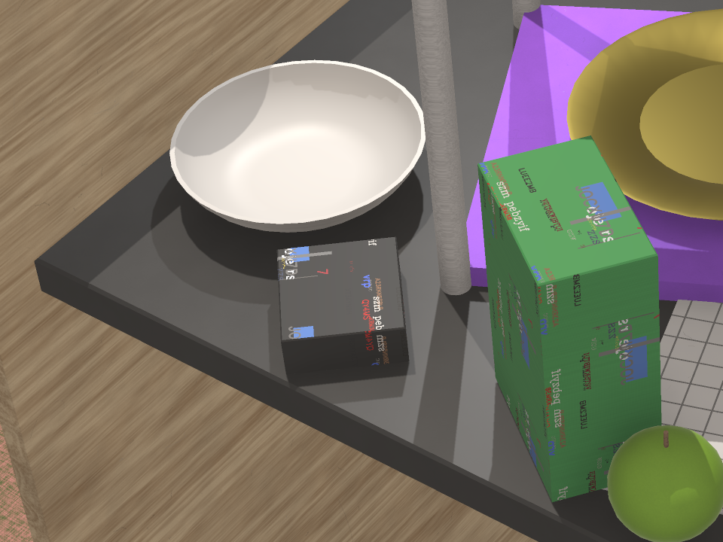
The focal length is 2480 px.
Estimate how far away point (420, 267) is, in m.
1.463
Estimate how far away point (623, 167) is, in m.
1.473
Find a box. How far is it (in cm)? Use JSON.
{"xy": [570, 310], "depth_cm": 122.6}
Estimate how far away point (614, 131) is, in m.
1.501
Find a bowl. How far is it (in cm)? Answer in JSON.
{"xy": [298, 144], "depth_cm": 155.3}
